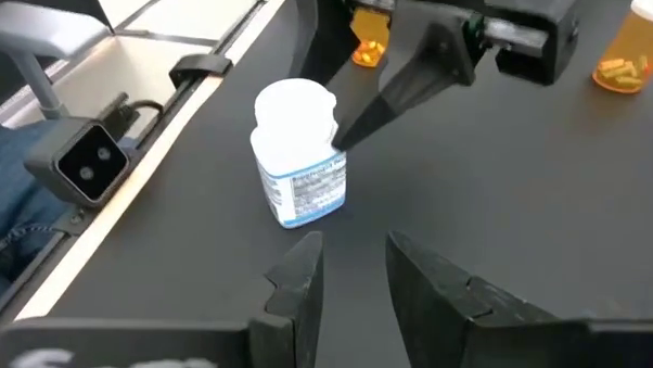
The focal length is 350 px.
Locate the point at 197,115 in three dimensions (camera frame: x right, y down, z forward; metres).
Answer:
(-0.112, -0.059, 0.304)

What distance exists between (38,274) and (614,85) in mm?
455

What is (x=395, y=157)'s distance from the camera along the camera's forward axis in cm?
26.5

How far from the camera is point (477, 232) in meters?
0.223

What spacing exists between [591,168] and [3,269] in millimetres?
688

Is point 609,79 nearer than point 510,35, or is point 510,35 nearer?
point 510,35

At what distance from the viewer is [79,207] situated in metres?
0.244

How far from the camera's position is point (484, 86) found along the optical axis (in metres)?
0.312

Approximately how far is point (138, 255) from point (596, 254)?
0.282 meters

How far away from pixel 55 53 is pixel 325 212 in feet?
1.767

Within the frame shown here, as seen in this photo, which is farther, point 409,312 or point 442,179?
point 442,179

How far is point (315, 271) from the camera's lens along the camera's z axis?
0.076 meters

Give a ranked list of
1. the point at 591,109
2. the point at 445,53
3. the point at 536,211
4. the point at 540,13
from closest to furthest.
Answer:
the point at 540,13 → the point at 445,53 → the point at 536,211 → the point at 591,109

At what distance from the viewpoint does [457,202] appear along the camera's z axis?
0.780 ft

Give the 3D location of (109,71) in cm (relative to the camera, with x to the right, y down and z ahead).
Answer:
(-113.0, -58.6, 179.5)

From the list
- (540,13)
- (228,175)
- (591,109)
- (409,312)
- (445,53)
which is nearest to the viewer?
(409,312)

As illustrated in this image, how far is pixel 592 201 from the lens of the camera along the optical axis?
23.4cm

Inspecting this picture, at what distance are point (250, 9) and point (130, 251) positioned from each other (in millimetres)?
324

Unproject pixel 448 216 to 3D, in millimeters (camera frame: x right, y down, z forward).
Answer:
(80, 21, 232)

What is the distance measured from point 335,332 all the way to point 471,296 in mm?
140

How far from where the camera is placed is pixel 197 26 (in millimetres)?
2025

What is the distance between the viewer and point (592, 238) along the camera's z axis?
218mm

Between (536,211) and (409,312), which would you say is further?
(536,211)
